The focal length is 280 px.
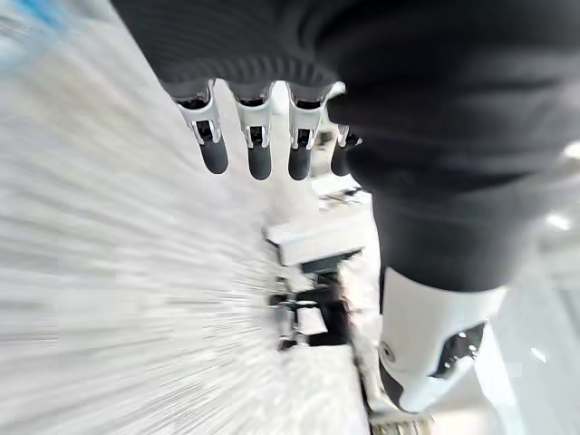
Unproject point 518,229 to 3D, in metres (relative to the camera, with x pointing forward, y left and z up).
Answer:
(0.081, -0.064, 0.001)

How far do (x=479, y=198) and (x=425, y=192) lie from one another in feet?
0.144

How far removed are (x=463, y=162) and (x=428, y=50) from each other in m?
0.024

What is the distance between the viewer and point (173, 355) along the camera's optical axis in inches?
43.62

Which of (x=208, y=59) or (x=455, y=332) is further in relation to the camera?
(x=455, y=332)

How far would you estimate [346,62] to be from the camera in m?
0.059

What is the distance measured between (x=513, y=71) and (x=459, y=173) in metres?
0.028

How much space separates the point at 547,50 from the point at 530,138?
0.016 m

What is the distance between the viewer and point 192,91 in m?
0.087

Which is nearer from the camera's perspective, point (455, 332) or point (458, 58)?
point (458, 58)

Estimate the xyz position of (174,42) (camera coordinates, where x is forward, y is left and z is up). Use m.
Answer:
(0.067, 0.029, 0.045)

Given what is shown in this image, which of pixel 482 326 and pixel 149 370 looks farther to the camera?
pixel 149 370

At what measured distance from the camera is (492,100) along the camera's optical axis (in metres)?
0.052

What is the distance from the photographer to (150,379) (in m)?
0.975

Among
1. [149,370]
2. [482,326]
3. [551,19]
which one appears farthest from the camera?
[149,370]

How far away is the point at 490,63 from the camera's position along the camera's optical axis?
47 millimetres

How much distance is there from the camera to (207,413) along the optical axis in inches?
47.72

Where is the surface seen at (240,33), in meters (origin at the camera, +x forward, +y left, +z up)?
(0.060, 0.012, 0.043)

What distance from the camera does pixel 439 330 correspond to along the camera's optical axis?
171 millimetres

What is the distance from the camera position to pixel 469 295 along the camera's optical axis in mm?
145

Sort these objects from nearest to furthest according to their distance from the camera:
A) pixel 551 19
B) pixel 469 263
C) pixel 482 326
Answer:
pixel 551 19 < pixel 469 263 < pixel 482 326

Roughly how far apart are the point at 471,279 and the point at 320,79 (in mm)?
120
